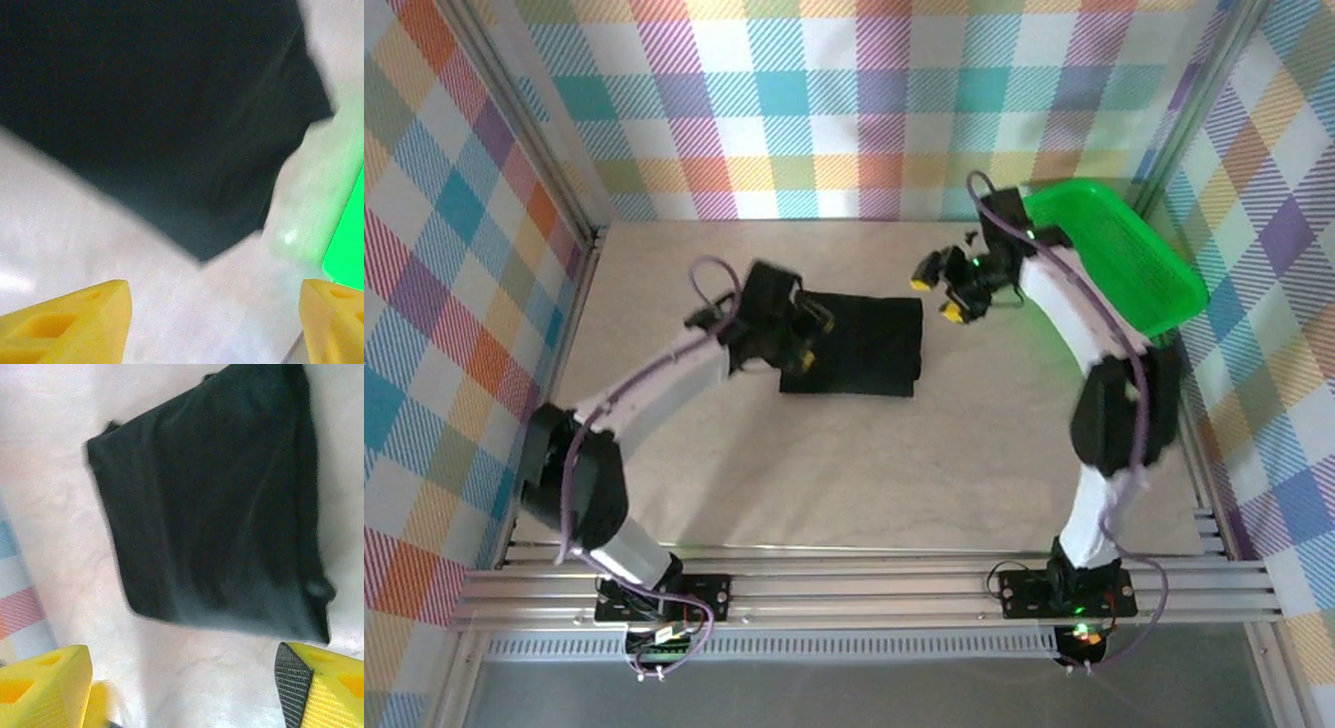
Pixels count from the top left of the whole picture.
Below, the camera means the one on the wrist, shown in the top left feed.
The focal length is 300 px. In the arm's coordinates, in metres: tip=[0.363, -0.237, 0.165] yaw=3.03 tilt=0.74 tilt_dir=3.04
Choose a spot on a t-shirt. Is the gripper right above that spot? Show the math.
T-shirt: at (149, 114)
Going straight down, the gripper lands at: (64, 168)
Gap right in the image ≈ 0.061 m
Gap up in the image ≈ 0.025 m
Image right, in the arm's axes = (cos(yaw), sin(yaw)) = (cos(3.03), sin(3.03)) = (-0.994, 0.111)
Image up, in the arm's axes = (-sin(yaw), cos(yaw)) = (-0.111, -0.994)
Move = gap right * image right + gap up * image up = 0.061 * (-0.994, 0.111) + 0.025 * (-0.111, -0.994) = (-0.063, -0.018) m
Target = tip + move = (0.363, -0.237) + (-0.063, -0.018) = (0.300, -0.255) m
Distance to move = sqrt((-0.063)^2 + (-0.018)^2) = 0.066 m
Lined up (within 0.02 m)? 0.066 >= 0.02, so no
